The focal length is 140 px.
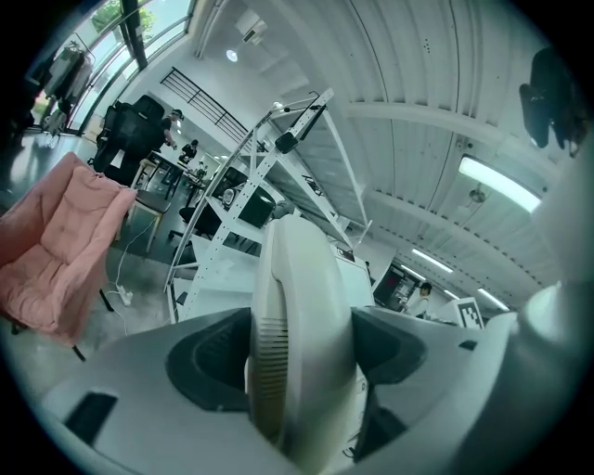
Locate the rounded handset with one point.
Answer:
(302,344)

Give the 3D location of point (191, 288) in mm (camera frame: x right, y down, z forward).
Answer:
(-575, 278, 623)

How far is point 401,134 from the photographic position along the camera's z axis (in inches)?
50.83

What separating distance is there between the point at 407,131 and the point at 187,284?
2944 millimetres

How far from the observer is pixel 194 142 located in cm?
319.2

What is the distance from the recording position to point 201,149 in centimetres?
510.0

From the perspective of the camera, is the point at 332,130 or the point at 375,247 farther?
the point at 375,247

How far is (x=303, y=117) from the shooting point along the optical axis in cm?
60.6

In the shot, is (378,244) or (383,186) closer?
(383,186)

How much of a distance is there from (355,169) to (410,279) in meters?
5.425

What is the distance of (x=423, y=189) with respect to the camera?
179.0 centimetres

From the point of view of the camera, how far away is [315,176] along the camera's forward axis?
5.452 ft

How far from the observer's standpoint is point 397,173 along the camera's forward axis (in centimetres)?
195.2

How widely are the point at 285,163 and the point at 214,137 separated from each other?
6628 millimetres

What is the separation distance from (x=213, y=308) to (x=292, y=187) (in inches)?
50.19

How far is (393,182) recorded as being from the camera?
2190 mm

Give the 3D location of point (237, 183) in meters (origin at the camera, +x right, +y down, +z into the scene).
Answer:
(-0.838, -0.743, 1.768)

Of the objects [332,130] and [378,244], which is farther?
[378,244]
